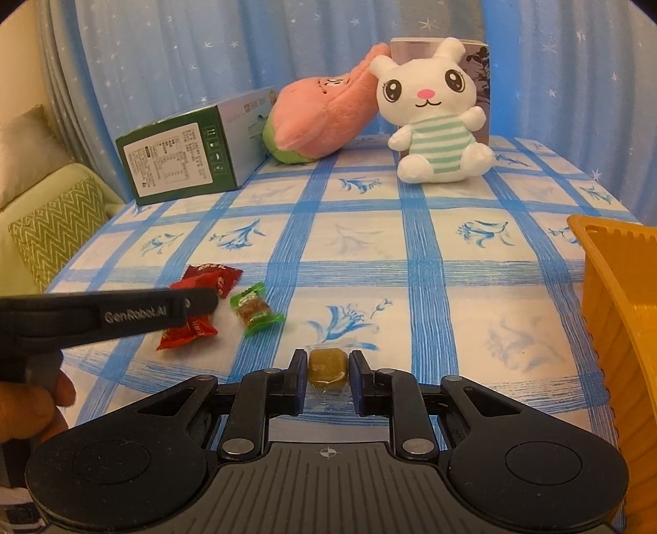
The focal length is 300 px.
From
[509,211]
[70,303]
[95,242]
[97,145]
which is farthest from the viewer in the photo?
[97,145]

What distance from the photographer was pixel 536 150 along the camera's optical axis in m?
0.440

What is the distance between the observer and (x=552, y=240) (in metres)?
0.241

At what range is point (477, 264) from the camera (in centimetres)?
23.4

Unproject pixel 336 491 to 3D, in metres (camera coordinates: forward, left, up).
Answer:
(0.045, -0.002, -0.036)

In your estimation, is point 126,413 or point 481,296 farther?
point 481,296

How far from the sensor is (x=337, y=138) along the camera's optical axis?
0.423 m

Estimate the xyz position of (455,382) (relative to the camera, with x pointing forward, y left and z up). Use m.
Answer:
(0.085, -0.039, -0.030)

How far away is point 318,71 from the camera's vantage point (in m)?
0.584

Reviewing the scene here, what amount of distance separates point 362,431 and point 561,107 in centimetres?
70.0

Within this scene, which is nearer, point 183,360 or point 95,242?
point 183,360

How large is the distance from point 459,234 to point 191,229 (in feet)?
0.977

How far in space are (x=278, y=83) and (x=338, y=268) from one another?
24.95 inches

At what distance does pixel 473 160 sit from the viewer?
303mm

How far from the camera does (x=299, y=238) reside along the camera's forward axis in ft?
0.965

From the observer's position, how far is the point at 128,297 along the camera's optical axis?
0.112 meters

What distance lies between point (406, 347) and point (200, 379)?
136mm

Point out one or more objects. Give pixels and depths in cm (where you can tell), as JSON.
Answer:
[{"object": "cushioned seat", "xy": [53, 230]}, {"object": "orange basket", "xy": [616, 296]}, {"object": "green candy", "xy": [255, 310], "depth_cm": 21.5}, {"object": "red candies", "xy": [189, 333]}]
